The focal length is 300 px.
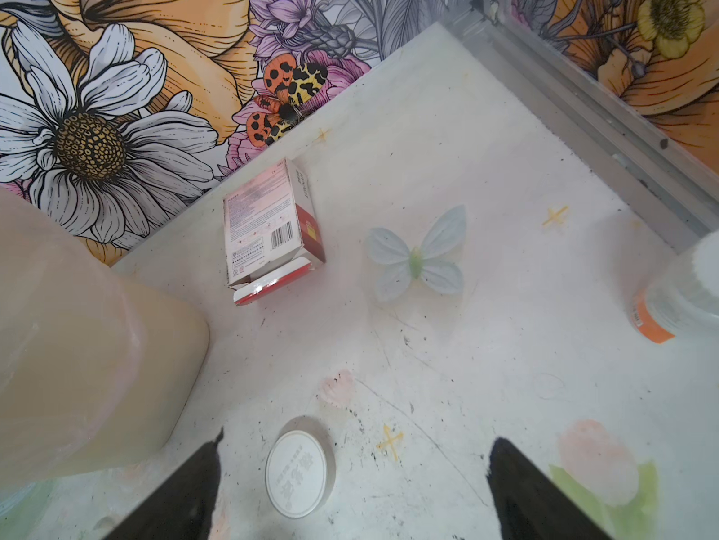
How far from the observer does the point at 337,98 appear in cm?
45.5

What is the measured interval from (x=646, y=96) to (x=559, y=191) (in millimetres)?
137

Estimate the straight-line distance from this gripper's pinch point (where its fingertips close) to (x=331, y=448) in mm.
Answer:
206

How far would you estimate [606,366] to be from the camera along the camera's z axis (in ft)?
0.718

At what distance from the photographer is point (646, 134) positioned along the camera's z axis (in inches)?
11.70

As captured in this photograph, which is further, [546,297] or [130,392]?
[130,392]

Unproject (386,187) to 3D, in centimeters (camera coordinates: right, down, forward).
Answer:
(3.0, -8.9, 35.6)

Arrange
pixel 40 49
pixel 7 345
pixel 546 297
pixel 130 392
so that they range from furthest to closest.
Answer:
pixel 40 49 → pixel 130 392 → pixel 546 297 → pixel 7 345

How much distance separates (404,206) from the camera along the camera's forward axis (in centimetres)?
33.6

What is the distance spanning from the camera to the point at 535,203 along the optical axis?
281mm

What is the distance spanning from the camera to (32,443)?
0.197 metres

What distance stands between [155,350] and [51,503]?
1.039ft

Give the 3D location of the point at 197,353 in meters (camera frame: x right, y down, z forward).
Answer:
(-0.196, 0.094, 0.357)

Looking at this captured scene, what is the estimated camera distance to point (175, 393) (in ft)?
1.091

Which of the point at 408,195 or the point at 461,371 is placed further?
the point at 408,195

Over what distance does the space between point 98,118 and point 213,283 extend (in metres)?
0.255

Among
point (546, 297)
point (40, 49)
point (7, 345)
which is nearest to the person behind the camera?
point (7, 345)

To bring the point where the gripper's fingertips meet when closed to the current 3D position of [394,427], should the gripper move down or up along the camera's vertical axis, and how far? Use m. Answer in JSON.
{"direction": "down", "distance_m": 0.073}

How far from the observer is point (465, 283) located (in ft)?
0.915

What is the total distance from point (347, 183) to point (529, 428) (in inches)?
11.77

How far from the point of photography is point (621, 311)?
227mm

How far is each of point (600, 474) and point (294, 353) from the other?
26.5cm

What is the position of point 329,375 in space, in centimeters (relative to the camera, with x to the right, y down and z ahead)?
(-3.1, 9.9, 29.8)

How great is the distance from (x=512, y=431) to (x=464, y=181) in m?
0.218

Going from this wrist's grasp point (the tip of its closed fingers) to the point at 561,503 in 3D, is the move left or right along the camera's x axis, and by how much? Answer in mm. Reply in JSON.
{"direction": "right", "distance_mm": 48}

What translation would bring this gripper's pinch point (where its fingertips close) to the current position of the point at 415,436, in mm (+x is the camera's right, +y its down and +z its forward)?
(48, 75, 156)

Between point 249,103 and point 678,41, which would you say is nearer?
point 678,41
